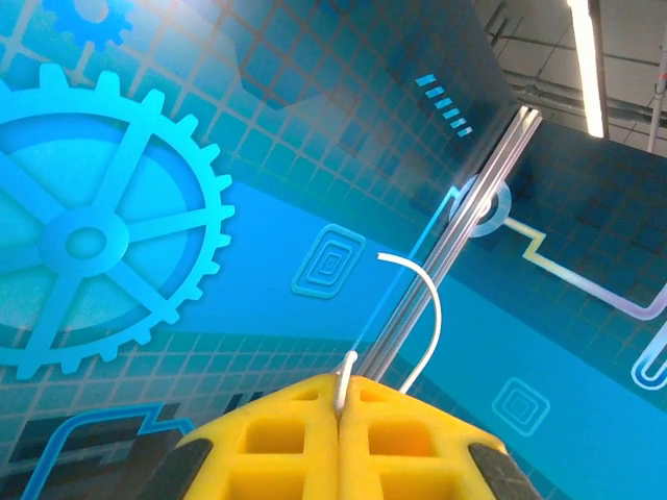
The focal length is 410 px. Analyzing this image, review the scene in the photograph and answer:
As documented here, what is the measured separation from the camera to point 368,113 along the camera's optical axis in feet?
1.643

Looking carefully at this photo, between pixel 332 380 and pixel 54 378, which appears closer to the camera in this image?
pixel 332 380

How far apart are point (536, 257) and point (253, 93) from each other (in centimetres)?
56.2

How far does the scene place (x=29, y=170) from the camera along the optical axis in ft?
0.977

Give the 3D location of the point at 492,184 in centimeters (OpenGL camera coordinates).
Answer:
(29.7, 12.1, -75.5)

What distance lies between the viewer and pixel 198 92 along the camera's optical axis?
0.351 meters

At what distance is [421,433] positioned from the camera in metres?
0.070

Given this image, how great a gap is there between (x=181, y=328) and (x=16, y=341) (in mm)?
159

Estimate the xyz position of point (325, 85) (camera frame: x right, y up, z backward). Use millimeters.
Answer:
(-8, 177, -437)

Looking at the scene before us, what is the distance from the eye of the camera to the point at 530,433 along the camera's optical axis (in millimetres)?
665

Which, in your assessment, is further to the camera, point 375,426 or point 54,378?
point 54,378

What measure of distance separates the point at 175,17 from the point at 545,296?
66.6cm

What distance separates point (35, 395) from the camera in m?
0.388

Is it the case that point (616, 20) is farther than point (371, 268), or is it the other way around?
point (616, 20)

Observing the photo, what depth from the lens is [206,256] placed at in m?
0.448

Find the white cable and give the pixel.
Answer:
(437, 314)

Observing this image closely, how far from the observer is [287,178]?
468 millimetres

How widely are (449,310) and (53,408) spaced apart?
0.632 metres
